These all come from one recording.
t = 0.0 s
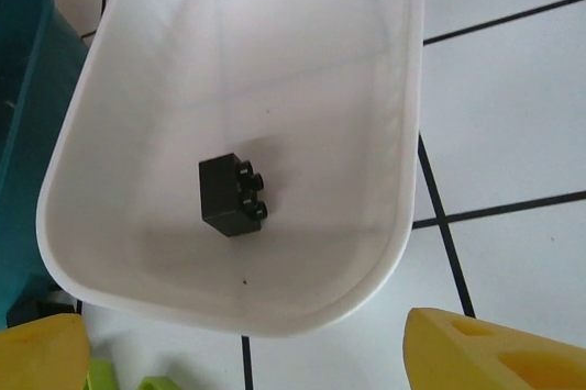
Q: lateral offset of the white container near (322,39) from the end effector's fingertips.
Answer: Right 5 centimeters.
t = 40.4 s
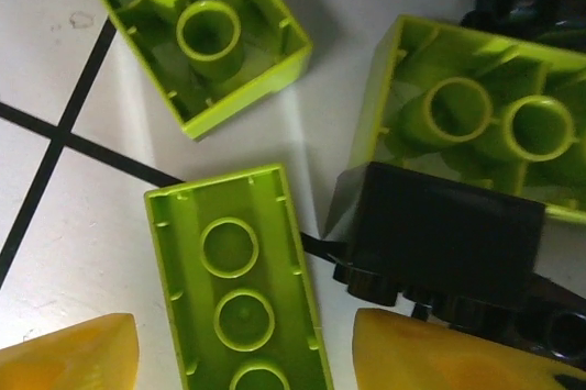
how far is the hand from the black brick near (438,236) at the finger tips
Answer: 4 centimeters.
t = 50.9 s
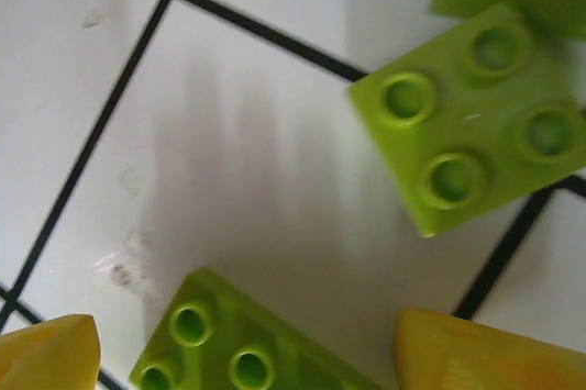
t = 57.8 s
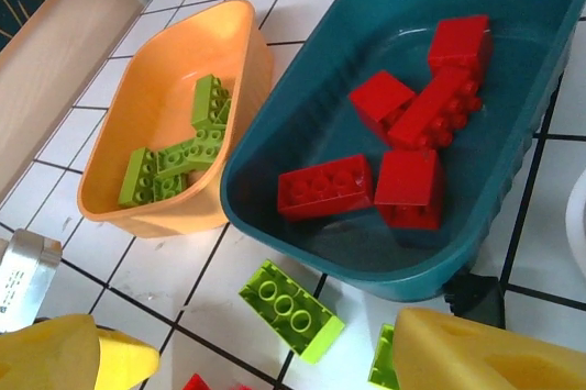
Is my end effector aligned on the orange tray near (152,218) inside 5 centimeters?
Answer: No.
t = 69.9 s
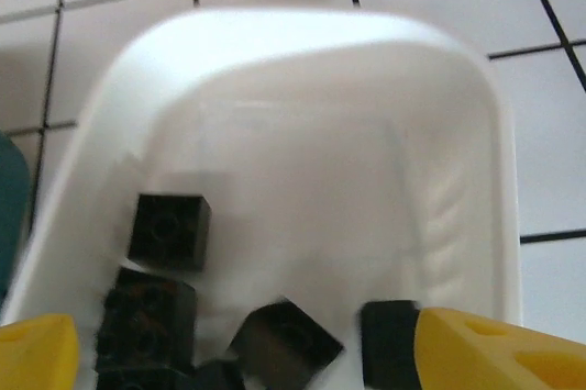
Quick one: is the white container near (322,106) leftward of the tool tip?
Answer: No.
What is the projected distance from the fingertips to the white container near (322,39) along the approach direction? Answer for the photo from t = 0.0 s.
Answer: 20 centimeters.
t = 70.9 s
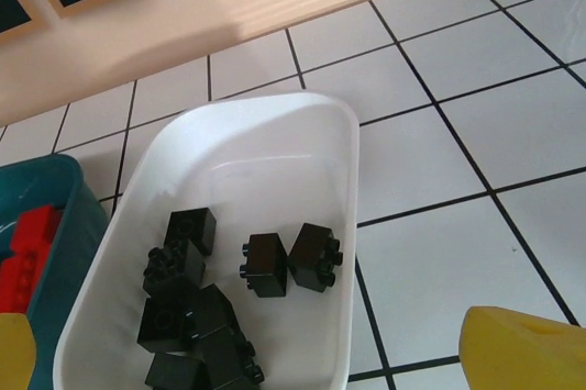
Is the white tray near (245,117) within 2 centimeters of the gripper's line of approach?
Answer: No.
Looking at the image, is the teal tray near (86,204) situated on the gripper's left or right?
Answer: Left.
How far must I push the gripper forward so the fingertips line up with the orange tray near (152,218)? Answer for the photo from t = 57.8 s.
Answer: 22 centimeters.
